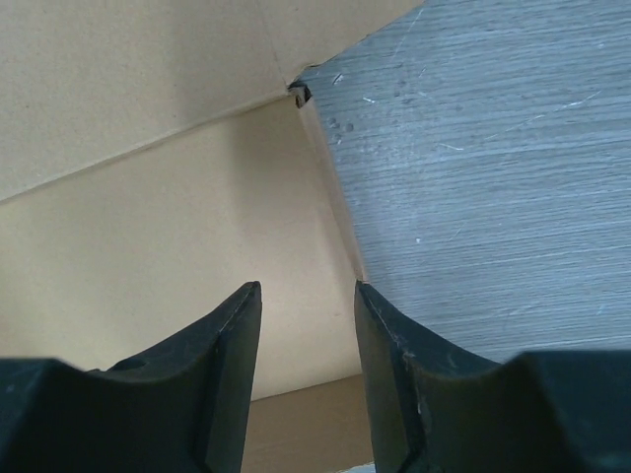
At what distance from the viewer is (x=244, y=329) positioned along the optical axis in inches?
4.44

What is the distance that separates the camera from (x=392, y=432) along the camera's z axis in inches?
3.20

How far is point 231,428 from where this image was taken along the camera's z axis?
9.7 centimetres

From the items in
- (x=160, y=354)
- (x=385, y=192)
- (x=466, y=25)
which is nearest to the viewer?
(x=160, y=354)

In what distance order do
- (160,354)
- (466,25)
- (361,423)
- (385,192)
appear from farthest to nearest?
(361,423)
(385,192)
(466,25)
(160,354)

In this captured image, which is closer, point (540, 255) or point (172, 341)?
point (172, 341)

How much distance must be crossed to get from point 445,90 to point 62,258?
0.22 metres

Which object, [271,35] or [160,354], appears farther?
[271,35]

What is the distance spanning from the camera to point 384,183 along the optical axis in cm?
20.2

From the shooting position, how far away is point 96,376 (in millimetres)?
43

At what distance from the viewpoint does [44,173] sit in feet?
0.65

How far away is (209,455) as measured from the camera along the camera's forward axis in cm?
7.8

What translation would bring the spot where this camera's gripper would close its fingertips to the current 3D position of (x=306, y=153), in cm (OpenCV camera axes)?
(0.0, -6.2, 4.5)

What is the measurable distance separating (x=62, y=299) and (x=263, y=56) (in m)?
0.18

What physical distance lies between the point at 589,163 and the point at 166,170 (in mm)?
218

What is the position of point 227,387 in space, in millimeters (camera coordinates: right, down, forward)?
(-20, 35, 93)

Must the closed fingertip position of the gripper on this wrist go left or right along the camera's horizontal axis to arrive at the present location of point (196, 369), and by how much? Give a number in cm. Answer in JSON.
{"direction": "left", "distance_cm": 1.8}

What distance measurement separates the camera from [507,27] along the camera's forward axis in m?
0.17

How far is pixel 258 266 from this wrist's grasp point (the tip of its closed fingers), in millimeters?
79

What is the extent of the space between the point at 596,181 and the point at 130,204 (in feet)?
0.81

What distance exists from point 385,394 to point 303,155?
134 mm

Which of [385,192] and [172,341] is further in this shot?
[385,192]

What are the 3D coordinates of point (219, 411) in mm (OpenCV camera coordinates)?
(-20, 38, 85)

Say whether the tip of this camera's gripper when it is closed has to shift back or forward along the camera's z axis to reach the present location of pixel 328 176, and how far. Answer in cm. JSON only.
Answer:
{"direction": "forward", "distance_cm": 5.1}

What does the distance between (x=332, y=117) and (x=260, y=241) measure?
0.253 feet

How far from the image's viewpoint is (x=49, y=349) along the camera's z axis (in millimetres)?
249

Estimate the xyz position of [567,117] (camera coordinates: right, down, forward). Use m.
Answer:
(0.126, -0.060, 0.188)
